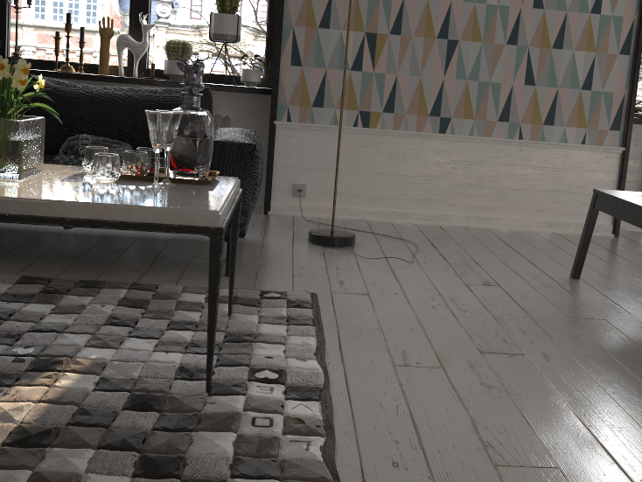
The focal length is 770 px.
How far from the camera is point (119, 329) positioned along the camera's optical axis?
255 cm

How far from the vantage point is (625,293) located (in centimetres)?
356

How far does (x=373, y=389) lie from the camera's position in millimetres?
2232

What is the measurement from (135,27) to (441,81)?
1.98m

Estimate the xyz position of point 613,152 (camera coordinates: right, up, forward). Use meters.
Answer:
(1.92, 0.58, 4.97)

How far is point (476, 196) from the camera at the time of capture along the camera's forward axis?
5.01 meters

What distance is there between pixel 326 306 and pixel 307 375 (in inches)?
31.5

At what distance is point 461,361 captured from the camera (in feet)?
8.25

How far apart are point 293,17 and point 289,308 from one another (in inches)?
96.7

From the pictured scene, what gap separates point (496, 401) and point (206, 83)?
3.24 meters

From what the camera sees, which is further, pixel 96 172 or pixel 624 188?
pixel 624 188

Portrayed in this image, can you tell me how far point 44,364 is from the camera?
2206 mm

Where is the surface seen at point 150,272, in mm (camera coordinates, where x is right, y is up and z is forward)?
(-727, -132, 3354)

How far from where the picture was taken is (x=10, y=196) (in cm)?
199

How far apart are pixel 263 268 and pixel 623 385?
1702 mm

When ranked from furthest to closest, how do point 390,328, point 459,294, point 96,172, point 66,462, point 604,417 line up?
1. point 459,294
2. point 390,328
3. point 96,172
4. point 604,417
5. point 66,462

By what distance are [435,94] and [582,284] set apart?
5.69 feet

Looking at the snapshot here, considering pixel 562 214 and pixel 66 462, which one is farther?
pixel 562 214

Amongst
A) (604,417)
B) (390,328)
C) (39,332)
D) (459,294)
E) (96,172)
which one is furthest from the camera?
(459,294)

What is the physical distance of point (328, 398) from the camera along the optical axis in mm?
2114

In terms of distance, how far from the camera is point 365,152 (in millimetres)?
4925

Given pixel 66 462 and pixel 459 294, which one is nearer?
pixel 66 462

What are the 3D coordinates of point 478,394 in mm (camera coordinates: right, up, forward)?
(456, -443, 2260)
